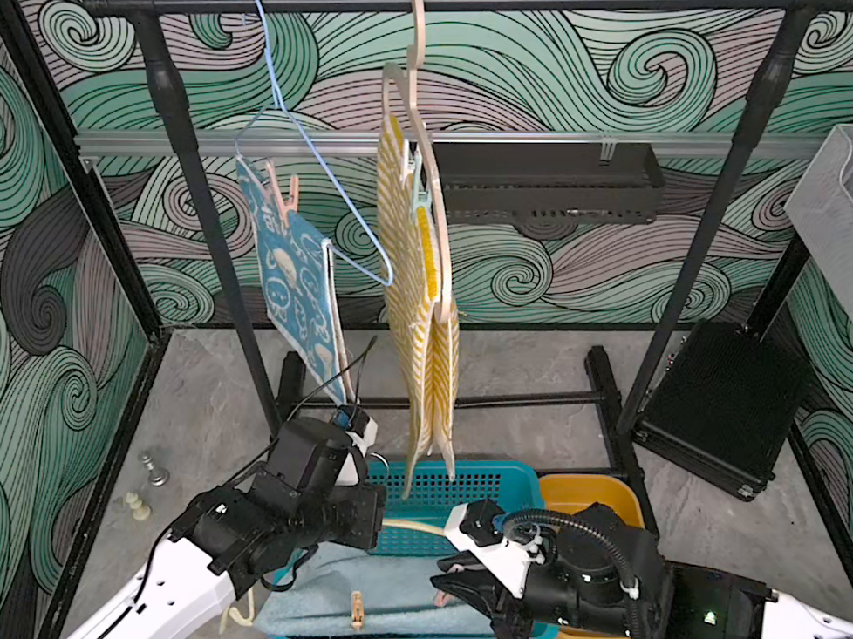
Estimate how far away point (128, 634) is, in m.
0.45
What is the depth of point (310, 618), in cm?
76.7
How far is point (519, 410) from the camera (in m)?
1.10
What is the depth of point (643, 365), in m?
0.91
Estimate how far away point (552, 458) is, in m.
1.05
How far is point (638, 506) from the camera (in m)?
0.92
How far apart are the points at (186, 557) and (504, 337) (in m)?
0.84
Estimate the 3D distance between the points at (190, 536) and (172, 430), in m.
0.64
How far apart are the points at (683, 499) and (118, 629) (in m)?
0.83
